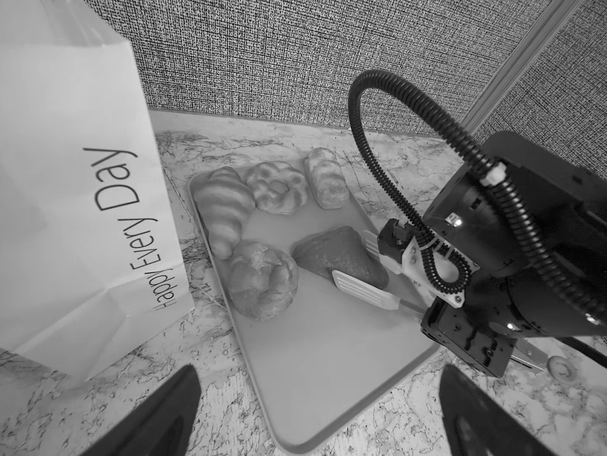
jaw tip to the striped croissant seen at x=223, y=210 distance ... 11.4 inches
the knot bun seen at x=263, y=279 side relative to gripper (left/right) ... Left
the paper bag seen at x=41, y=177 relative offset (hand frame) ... Left by 4.9 inches, up by 2.2 inches, forward by 2.2 inches
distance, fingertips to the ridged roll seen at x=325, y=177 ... 14.3 inches
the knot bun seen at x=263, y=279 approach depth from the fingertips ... 7.2 inches
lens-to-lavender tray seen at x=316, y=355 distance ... 12.4 inches
